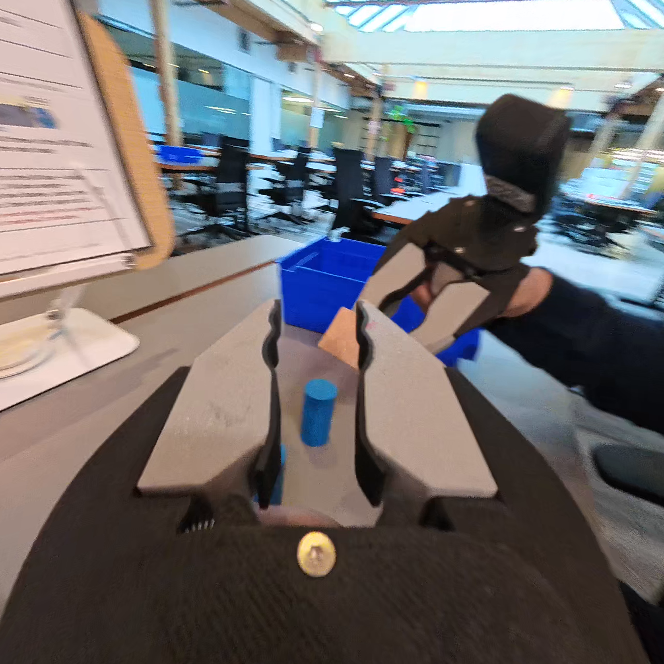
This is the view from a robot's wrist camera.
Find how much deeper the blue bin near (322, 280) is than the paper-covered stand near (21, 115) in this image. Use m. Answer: 0.19
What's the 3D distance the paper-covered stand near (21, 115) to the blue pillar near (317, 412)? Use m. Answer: 0.35
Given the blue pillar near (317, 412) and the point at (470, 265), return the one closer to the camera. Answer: point at (470, 265)
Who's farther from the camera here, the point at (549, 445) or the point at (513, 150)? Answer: point at (549, 445)
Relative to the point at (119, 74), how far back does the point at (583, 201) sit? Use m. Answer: 4.71
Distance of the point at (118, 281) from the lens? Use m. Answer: 0.56
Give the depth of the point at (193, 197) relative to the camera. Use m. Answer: 2.90
